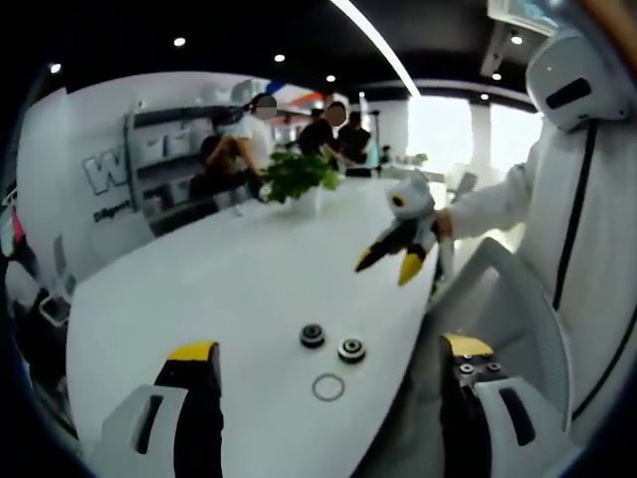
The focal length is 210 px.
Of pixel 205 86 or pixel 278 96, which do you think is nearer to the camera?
pixel 205 86

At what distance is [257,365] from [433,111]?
572.9 cm

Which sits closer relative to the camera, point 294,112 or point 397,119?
point 294,112

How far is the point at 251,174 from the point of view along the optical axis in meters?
1.46

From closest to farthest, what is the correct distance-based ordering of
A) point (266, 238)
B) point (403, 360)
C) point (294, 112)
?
point (403, 360) → point (266, 238) → point (294, 112)

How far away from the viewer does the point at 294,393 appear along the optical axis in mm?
239

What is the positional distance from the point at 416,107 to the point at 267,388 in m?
5.80

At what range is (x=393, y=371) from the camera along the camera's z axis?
0.26 m

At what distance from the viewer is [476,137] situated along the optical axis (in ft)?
11.97

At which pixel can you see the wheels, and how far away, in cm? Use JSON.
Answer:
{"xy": [312, 337], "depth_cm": 31.7}

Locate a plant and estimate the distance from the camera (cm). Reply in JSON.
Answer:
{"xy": [300, 173], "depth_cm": 84.6}

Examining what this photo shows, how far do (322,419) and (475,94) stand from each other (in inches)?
236.46

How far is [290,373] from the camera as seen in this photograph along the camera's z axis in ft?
0.89

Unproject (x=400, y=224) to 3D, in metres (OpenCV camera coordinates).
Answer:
(0.137, -0.035, 0.369)

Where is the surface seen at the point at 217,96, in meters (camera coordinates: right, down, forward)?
(-1.227, -1.675, 1.730)

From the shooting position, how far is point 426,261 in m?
0.53

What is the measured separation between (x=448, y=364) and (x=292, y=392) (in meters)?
0.24

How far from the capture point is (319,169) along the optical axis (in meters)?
0.86

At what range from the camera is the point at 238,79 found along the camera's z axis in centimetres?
225.2
